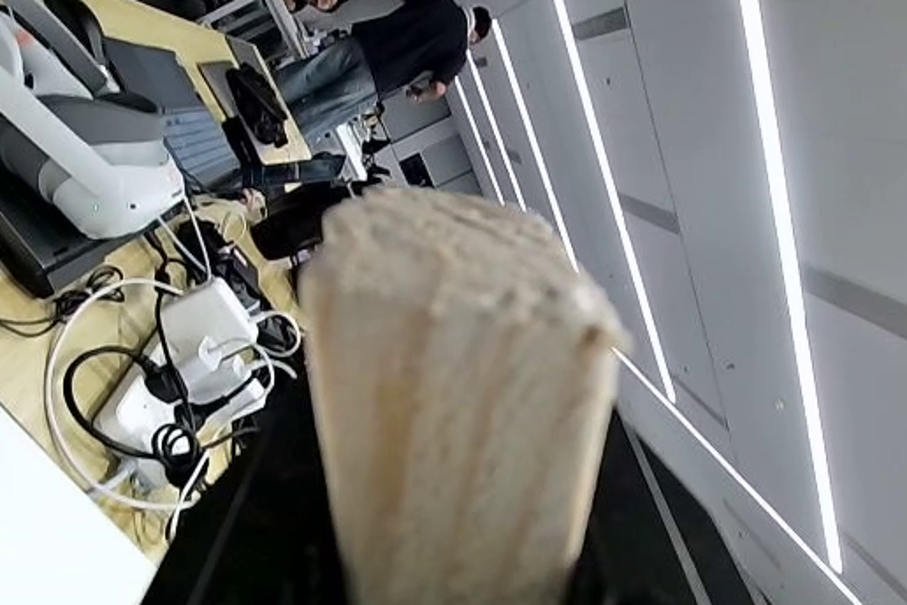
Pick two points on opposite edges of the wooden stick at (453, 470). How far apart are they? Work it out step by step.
Real span ≈ 2.9 cm
Endpoints: (326, 470), (596, 470)
Span in pixels = 596 - 326 = 270 px
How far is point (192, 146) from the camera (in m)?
0.901
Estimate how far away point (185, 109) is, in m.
0.946
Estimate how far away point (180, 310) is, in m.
0.528
